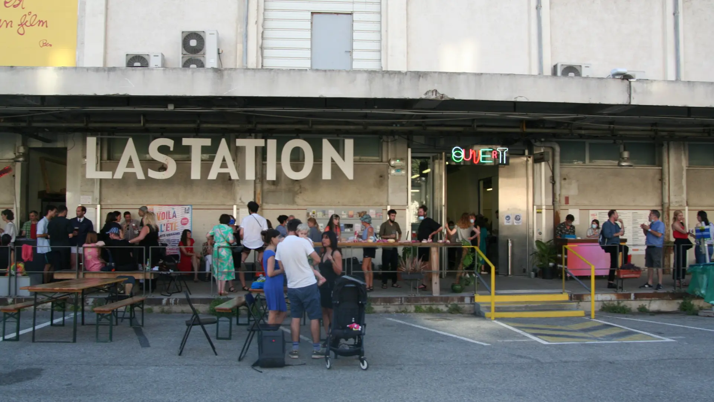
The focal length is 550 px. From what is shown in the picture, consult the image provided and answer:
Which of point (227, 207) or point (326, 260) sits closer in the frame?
point (326, 260)

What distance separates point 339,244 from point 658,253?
7.15 m

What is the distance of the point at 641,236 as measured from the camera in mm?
15492

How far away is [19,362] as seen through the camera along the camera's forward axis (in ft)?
23.2

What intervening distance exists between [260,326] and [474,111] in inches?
316

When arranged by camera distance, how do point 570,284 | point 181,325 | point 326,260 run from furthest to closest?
point 570,284 → point 181,325 → point 326,260

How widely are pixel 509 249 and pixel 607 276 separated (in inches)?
102

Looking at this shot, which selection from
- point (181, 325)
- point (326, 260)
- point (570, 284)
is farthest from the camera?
point (570, 284)

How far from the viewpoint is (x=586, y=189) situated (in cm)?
1541

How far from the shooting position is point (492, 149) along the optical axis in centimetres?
1421

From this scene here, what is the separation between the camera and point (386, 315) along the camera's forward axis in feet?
36.1

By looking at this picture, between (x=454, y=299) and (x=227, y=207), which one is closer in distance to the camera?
(x=454, y=299)

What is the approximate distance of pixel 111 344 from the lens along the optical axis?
813 centimetres

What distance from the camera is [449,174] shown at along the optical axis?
20.4 m

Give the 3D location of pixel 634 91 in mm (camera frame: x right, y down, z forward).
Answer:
(6118, -2405, 12172)

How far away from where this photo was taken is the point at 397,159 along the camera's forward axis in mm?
14766

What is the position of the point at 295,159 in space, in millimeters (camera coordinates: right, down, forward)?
(-1639, -1097, 14617)

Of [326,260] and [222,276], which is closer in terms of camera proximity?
[326,260]

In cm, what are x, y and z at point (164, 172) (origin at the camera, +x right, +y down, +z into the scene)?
(-483, -71, 1384)

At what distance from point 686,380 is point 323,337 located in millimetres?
4901

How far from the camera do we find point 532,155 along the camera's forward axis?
50.3 feet

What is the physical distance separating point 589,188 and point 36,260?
1390 centimetres

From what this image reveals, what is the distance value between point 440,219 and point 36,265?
978 centimetres
